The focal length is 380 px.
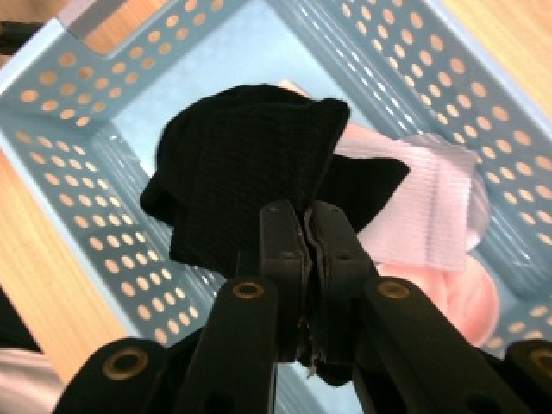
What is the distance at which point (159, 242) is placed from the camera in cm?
25.7

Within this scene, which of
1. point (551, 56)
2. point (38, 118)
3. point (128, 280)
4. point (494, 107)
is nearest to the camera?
point (494, 107)

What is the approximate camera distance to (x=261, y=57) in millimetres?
261

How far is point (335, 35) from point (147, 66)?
129 mm

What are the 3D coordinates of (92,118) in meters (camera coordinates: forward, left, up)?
(0.256, 0.127, 0.062)

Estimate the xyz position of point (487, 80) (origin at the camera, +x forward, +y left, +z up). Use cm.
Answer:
(17.0, -9.5, 5.7)

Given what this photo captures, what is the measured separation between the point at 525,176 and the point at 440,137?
5.5 centimetres

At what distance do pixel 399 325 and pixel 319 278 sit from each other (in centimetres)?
2.4

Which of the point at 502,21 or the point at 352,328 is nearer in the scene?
the point at 352,328

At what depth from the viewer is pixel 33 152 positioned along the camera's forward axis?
0.669 ft

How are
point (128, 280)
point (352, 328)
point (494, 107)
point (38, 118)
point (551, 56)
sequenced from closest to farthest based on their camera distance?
point (352, 328) → point (494, 107) → point (128, 280) → point (38, 118) → point (551, 56)

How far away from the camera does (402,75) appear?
0.229 metres

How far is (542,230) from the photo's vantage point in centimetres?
21.3

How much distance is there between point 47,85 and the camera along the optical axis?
20.8cm

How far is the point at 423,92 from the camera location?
0.729 feet

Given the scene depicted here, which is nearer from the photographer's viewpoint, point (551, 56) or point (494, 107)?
point (494, 107)

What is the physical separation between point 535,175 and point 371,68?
118 millimetres

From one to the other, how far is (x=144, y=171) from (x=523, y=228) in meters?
0.250

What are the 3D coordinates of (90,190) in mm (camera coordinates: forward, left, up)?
(229, 115, 10)

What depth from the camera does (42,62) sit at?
0.195 metres

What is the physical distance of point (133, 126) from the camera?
0.885 ft

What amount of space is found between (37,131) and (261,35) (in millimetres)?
158

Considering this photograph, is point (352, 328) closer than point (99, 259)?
Yes
